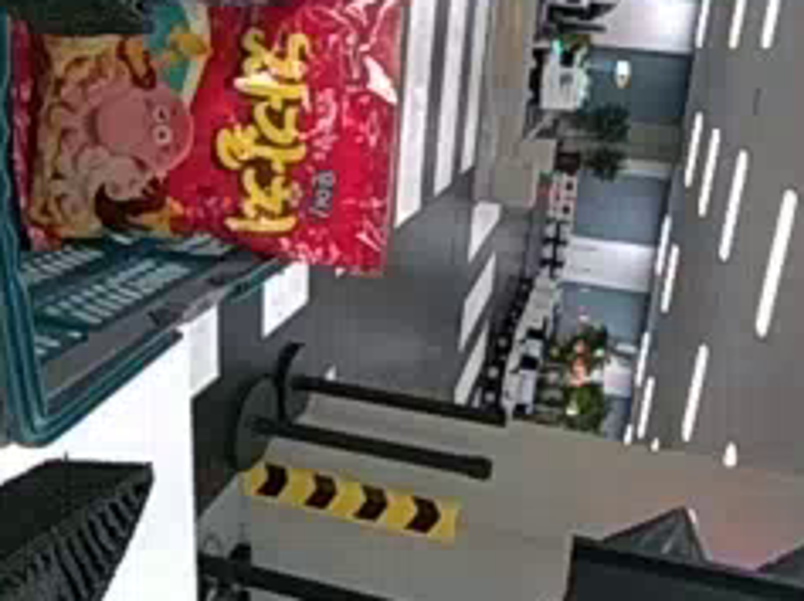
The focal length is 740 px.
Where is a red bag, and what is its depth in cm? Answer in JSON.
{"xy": [208, 123], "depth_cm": 42.7}
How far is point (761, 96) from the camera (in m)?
7.740
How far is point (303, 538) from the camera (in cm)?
270.9
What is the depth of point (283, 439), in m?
2.818
